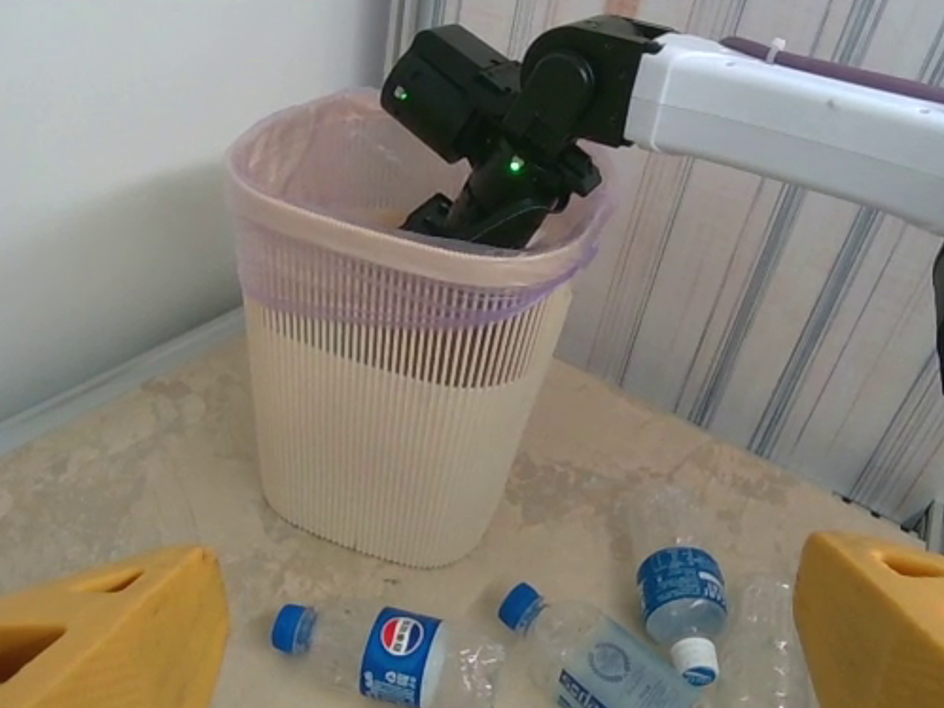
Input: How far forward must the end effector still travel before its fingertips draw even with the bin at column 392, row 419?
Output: 34.2 centimeters
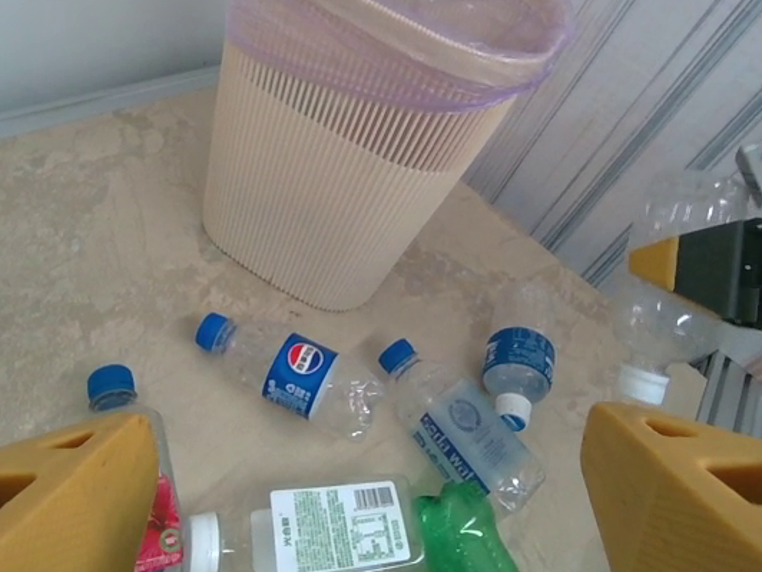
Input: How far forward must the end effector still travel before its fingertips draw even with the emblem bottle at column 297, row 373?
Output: 26.4 centimeters
